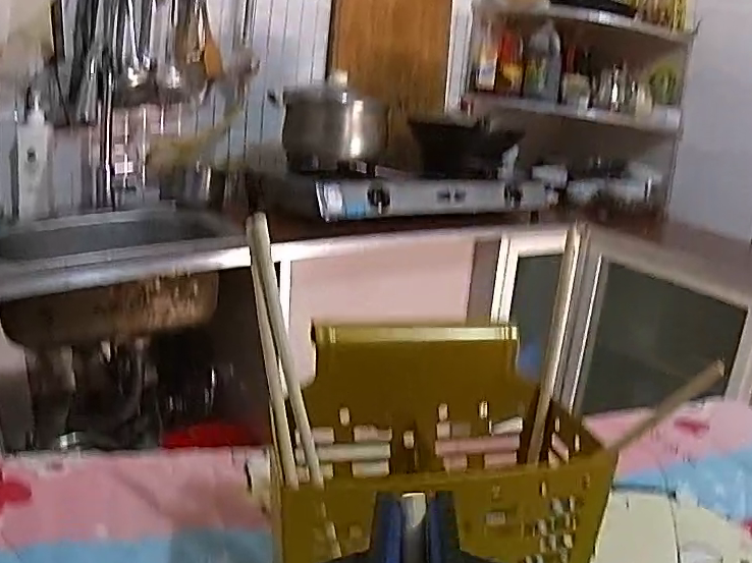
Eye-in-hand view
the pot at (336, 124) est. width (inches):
9.4
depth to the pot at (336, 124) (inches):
50.4
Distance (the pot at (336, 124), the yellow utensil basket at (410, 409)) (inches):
43.6
